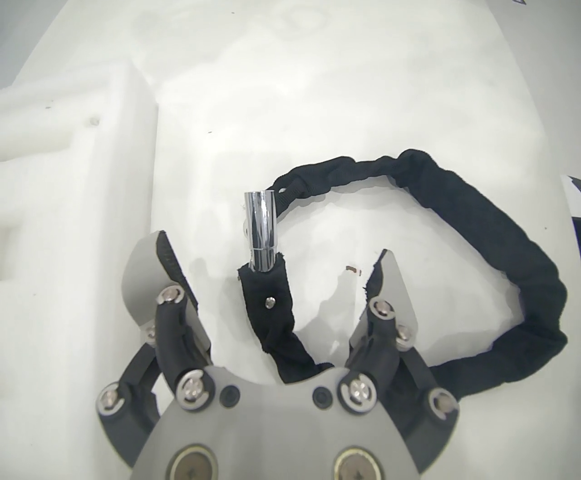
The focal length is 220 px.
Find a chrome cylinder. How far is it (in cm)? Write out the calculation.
Position in the image: (260, 226)
Edges: (260, 191), (262, 271)
Size in the image = sqrt((262 - 260)^2 + (271 - 191)^2) = 80 px
True size: about 4.7 cm
Depth = focal length * true size / size in the image = 220 * 4.7 / 80 = 12.9 cm
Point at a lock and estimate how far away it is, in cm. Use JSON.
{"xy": [500, 236], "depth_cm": 14.0}
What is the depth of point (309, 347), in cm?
14.4
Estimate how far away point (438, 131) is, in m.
0.191
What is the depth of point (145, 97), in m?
0.180
